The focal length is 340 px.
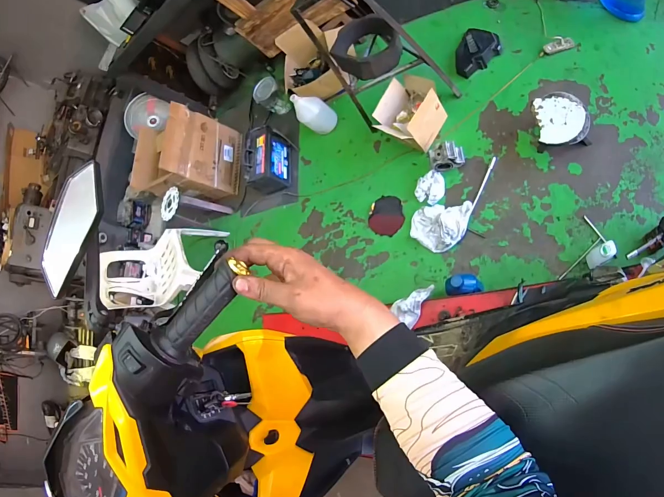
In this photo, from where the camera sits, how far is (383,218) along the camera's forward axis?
143.7cm

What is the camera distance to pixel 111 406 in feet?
0.90

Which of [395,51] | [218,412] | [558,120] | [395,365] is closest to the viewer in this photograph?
[395,365]

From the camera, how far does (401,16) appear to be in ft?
4.51

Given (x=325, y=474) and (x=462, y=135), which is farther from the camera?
(x=462, y=135)

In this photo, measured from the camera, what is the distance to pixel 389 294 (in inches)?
54.66

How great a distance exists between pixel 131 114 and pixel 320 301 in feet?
8.22

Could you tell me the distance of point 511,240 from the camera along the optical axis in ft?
3.64

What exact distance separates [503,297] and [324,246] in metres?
0.86

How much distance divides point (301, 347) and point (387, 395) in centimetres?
39.5

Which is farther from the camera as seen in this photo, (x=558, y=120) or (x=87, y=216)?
(x=558, y=120)

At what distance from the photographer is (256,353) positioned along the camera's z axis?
0.56 meters

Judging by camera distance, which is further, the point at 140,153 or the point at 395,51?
the point at 140,153

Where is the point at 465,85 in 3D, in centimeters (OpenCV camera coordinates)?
(59.9, -70.5, 128.9)

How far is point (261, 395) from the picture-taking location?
1.874ft

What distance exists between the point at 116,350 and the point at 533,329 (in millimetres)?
497

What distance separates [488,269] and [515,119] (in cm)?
59.8

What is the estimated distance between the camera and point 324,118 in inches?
62.24

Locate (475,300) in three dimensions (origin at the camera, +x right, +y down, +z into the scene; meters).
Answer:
(0.467, 0.167, 1.028)

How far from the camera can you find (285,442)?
1.929ft

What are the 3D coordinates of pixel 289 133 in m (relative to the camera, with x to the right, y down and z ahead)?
(-0.235, -0.657, 1.853)

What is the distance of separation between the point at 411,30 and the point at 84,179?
1.67 metres

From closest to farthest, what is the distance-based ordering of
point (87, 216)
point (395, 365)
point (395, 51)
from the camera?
point (87, 216)
point (395, 365)
point (395, 51)
